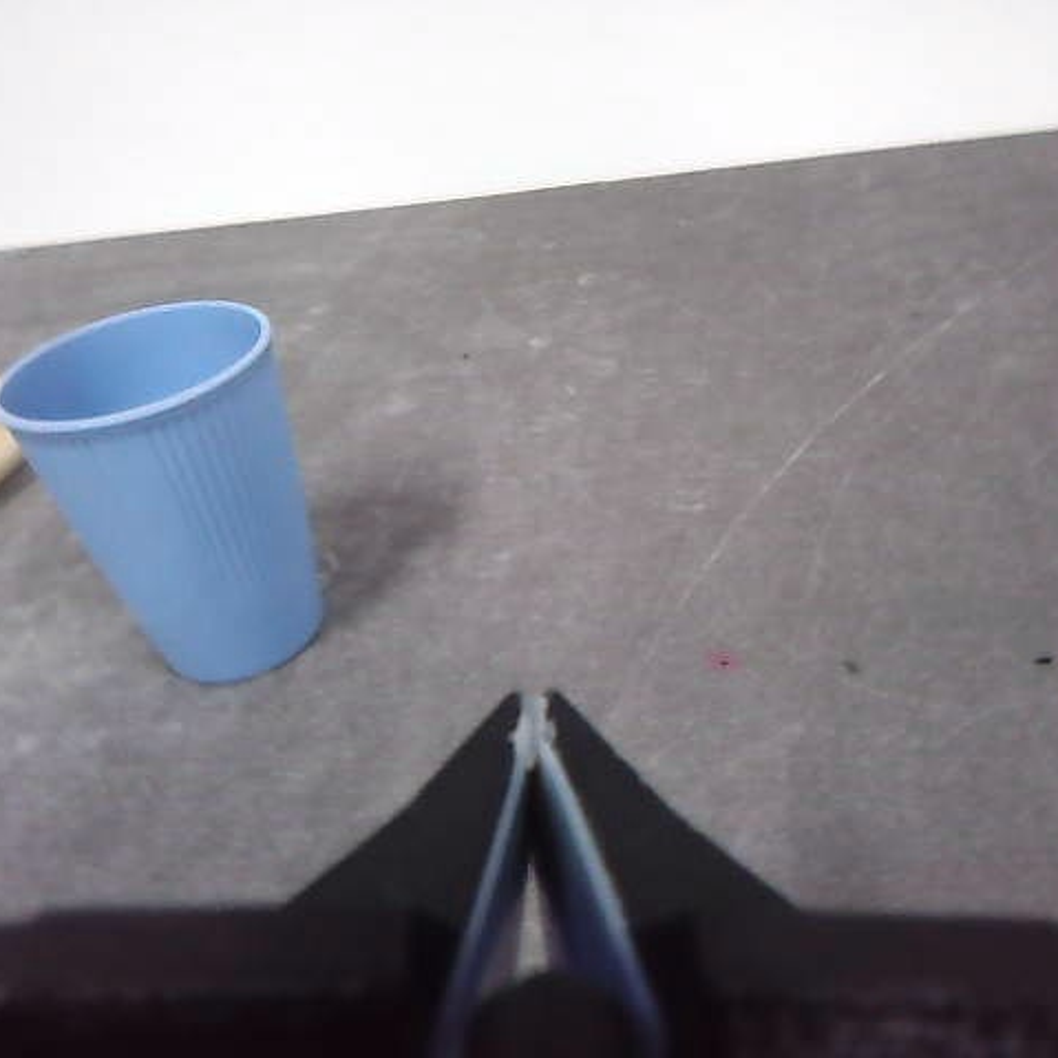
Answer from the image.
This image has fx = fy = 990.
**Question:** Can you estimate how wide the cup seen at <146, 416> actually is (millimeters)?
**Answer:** 67 millimeters.

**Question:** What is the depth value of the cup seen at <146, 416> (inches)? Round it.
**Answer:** 10 inches.

